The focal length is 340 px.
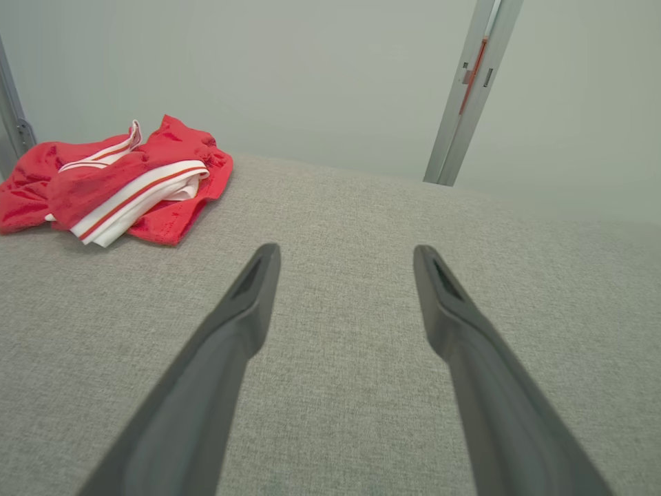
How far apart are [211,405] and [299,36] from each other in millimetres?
719

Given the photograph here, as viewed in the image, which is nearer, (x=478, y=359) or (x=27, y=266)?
(x=478, y=359)

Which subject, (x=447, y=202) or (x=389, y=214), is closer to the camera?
(x=389, y=214)

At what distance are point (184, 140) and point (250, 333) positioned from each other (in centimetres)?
40.2

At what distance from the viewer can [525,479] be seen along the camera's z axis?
0.049 m

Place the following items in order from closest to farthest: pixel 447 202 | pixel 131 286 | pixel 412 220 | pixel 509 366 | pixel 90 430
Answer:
pixel 509 366, pixel 90 430, pixel 131 286, pixel 412 220, pixel 447 202

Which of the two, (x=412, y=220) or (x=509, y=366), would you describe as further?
(x=412, y=220)

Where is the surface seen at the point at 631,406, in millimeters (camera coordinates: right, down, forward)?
(200, 106, 216)

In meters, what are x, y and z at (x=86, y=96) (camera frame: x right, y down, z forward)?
(-0.548, -0.340, 0.736)

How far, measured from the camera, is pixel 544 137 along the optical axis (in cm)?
69.9

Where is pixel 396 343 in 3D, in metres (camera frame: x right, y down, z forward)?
(0.045, 0.065, 0.233)

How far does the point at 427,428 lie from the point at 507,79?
693 millimetres

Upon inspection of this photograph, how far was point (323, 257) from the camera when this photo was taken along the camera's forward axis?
292 mm

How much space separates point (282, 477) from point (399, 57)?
693 millimetres

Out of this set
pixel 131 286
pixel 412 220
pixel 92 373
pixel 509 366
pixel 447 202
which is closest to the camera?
pixel 509 366

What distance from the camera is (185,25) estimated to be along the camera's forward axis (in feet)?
2.094

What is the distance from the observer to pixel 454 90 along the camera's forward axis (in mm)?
663

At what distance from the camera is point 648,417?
0.211m

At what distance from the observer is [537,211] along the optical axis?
437 millimetres

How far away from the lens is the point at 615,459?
19.1cm

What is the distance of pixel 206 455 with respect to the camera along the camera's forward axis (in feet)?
0.206

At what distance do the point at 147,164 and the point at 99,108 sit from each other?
2.104 ft

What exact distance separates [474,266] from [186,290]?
245mm
